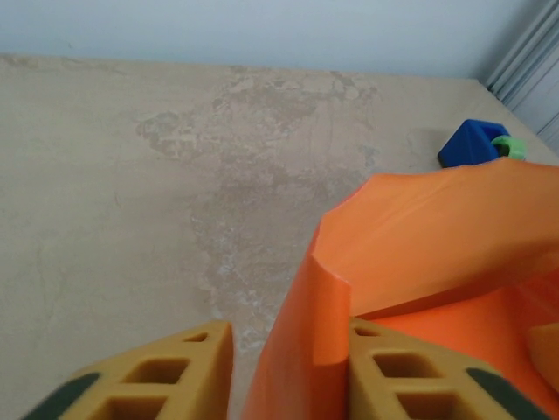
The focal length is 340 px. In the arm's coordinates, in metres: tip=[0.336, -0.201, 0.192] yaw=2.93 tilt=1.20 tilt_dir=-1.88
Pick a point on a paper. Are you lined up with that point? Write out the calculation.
Paper: at (327, 332)
Where the gripper would land if it went straight down: (278, 332)
Gap right in the image ~ 0.002 m
Gap up in the image ~ -0.011 m
Image right, in the arm's axes = (cos(yaw), sin(yaw)) = (cos(2.93), sin(2.93)) = (-0.978, 0.210)
Image up, in the arm's axes = (-sin(yaw), cos(yaw)) = (-0.210, -0.978)
Move = gap right * image right + gap up * image up = 0.002 * (-0.978, 0.210) + (-0.011) * (-0.210, -0.978) = (0.000, 0.011) m
New position = tip + move = (0.336, -0.201) + (0.000, 0.011) = (0.336, -0.190) m
Distance to move = sqrt(0.000**2 + 0.011**2) = 0.011 m
Lined up (within 0.02 m)? 0.011 < 0.02, so yes
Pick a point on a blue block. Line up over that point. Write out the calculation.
Blue block: at (472, 144)
Where the gripper would land if it went straight down: (278, 332)
Gap right in the image ~ 0.274 m
Gap up in the image ~ 0.307 m
Image right, in the arm's axes = (cos(yaw), sin(yaw)) = (cos(2.93), sin(2.93)) = (-0.978, 0.210)
Image up, in the arm's axes = (-sin(yaw), cos(yaw)) = (-0.210, -0.978)
Move = gap right * image right + gap up * image up = 0.274 * (-0.978, 0.210) + 0.307 * (-0.210, -0.978) = (-0.332, -0.243) m
New position = tip + move = (0.336, -0.201) + (-0.332, -0.243) = (0.004, -0.444) m
Distance to move = sqrt((-0.332)**2 + (-0.243)**2) = 0.411 m
Lined up before the move (within 0.02 m)? 0.411 >= 0.02, so no
